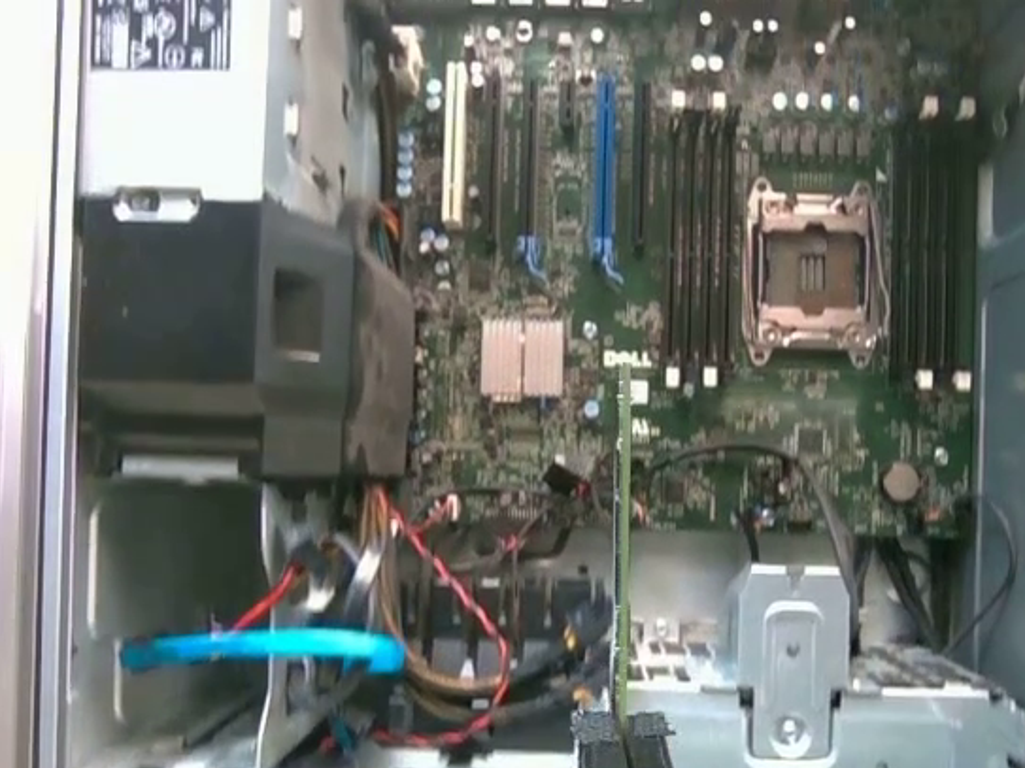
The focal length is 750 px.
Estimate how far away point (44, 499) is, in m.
0.27
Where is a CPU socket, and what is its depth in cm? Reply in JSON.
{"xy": [808, 244], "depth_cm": 40.6}
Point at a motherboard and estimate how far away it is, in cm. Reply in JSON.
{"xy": [718, 202], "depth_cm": 40.7}
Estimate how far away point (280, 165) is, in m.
0.28
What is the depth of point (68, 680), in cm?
27.3
